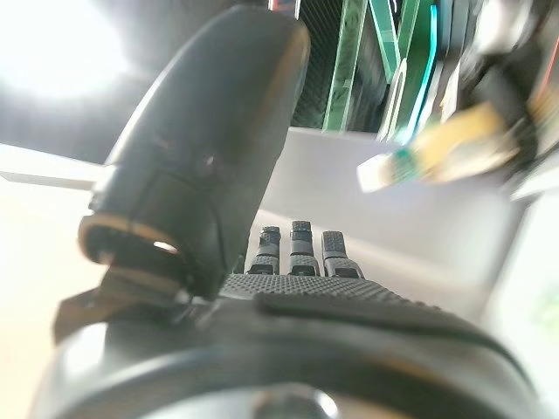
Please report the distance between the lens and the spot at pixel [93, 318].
The camera is 0.047 meters from the spot at pixel [93, 318].
